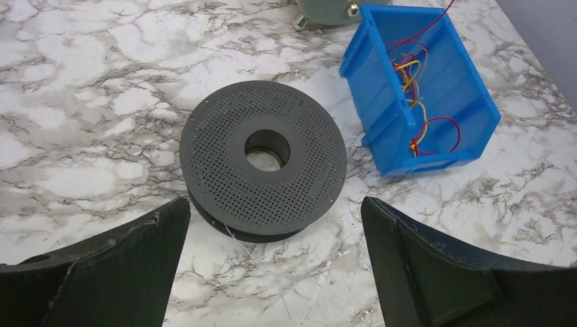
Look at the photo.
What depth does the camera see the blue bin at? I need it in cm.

44.8 cm from the camera.

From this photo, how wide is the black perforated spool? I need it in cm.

Around 19.5 cm, I'd say.

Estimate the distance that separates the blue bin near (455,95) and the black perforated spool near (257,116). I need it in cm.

Roughly 30.9 cm in a straight line.

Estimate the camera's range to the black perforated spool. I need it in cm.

Maybe 36.4 cm.

